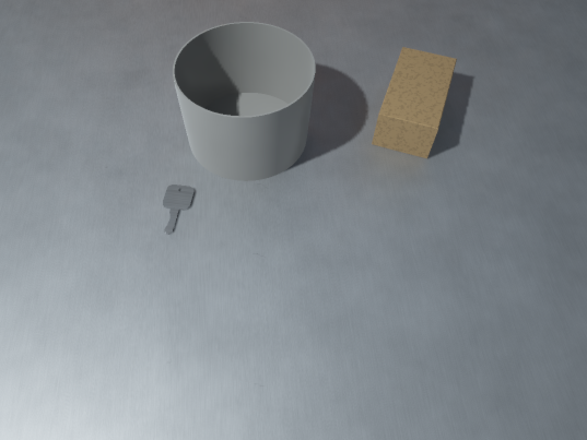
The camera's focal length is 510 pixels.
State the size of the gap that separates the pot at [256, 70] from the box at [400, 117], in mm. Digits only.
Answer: 66
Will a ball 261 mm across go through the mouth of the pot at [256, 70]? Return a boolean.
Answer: false
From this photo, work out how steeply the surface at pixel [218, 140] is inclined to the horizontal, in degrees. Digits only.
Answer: 88
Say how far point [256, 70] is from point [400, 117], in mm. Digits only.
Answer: 163
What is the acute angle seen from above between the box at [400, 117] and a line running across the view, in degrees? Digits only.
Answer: 71
